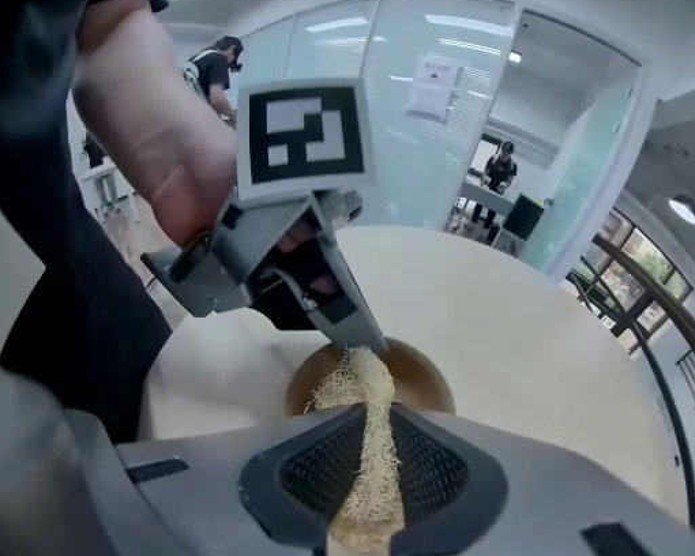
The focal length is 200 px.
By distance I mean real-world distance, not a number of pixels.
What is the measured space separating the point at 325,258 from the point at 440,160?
1549 millimetres

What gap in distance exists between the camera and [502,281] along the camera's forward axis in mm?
390

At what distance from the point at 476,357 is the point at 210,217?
0.308 meters

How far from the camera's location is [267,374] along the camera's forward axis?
19.5cm

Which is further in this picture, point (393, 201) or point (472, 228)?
point (472, 228)

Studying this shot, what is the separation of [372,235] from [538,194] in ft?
11.723

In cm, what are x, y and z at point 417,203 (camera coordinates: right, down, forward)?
(52.7, -58.5, 149.7)

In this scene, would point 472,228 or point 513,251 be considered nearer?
point 513,251

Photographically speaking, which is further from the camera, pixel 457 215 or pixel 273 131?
pixel 457 215

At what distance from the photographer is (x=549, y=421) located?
13.9 centimetres

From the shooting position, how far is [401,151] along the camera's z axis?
1.403 metres

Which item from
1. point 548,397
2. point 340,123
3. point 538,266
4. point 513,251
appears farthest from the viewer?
point 513,251

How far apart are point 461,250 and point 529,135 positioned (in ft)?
11.428

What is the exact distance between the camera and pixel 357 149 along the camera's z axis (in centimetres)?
11.1

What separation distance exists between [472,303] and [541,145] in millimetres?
3679

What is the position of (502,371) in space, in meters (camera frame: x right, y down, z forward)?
(0.198, 0.119, 0.204)

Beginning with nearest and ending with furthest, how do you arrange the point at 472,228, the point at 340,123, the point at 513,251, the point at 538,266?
the point at 340,123 → the point at 538,266 → the point at 513,251 → the point at 472,228

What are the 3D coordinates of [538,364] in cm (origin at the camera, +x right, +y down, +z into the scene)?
(28.3, 12.5, 21.1)

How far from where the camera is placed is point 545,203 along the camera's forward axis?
1.435 meters

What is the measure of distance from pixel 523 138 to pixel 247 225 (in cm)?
392.0

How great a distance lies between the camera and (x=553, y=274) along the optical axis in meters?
0.993

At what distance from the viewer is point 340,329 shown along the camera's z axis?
135mm

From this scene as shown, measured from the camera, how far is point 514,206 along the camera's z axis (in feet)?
5.747
